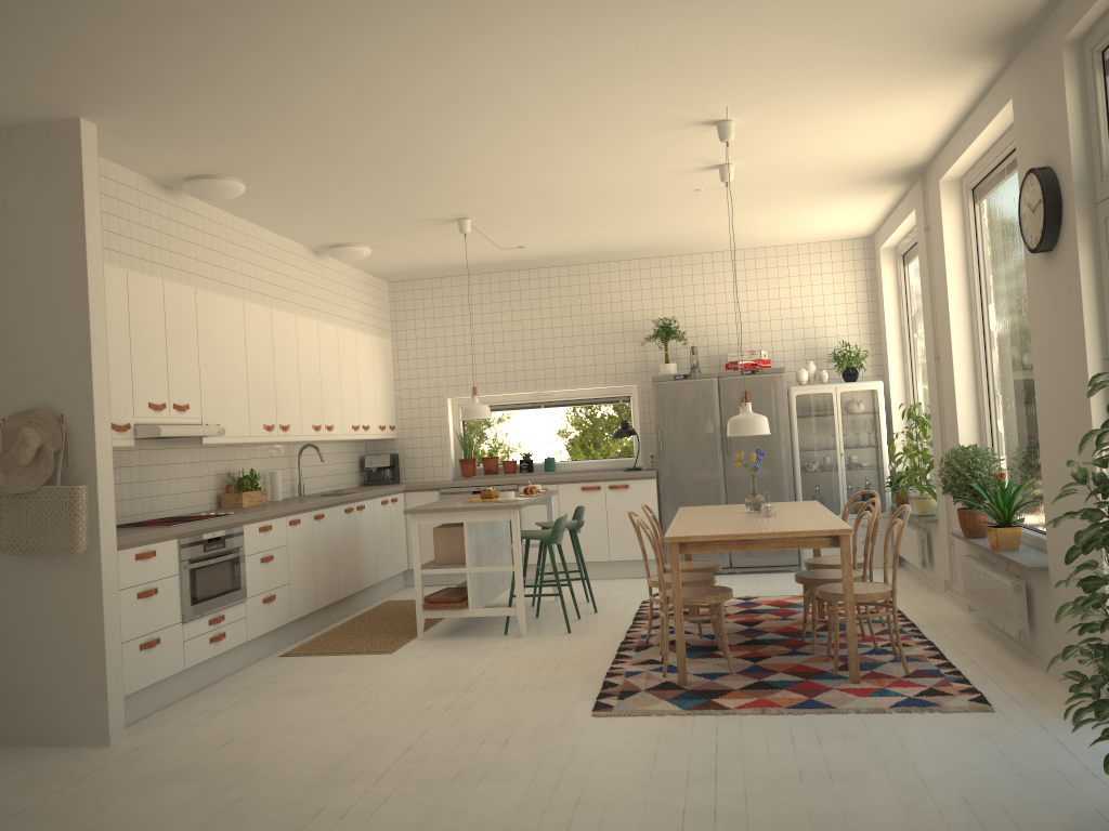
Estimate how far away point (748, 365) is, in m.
8.479
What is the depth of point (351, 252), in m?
7.629
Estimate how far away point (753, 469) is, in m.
5.658
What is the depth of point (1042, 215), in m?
4.154
